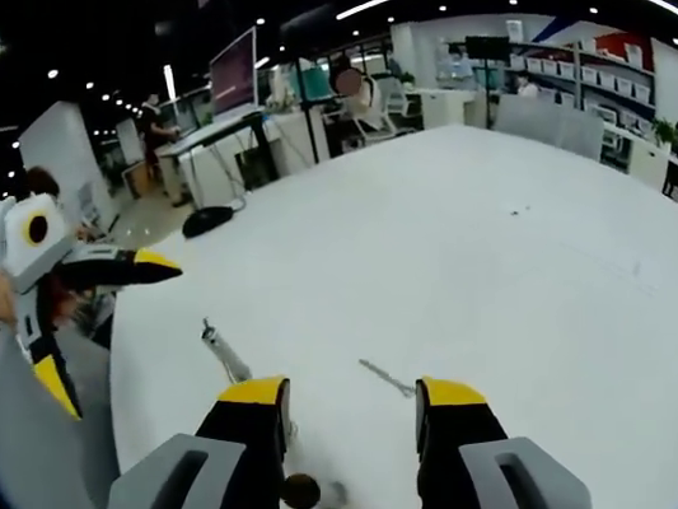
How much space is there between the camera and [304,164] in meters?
2.083

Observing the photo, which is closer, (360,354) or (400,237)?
(360,354)

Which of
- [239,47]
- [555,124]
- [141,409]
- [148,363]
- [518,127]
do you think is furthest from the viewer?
[518,127]

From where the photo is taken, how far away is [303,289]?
0.960ft

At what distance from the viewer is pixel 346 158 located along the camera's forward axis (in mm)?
674

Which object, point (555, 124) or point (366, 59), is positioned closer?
point (555, 124)

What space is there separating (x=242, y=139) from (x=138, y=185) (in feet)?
11.839

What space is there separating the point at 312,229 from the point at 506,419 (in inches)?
13.36

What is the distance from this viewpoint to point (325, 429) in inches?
6.43

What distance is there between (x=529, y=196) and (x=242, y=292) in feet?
1.571

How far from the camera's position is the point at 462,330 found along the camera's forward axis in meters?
0.211

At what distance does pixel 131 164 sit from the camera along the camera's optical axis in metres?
3.797

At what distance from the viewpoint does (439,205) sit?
0.394 metres

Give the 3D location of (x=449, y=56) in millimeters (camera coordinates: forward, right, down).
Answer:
(3643, 1992, -3648)

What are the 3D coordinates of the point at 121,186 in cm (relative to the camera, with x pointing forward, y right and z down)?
(391.2, -429.8, -137.9)

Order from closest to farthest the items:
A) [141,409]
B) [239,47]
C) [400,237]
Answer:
1. [141,409]
2. [400,237]
3. [239,47]

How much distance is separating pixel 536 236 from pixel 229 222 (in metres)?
0.510

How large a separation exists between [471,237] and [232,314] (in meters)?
0.303

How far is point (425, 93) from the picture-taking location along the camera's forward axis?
2884mm

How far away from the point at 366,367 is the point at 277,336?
0.300 ft

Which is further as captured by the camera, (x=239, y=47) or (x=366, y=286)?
(x=239, y=47)

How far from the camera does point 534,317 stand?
20.0cm

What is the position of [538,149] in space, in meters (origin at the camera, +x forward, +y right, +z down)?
(0.610, 0.606, -0.327)
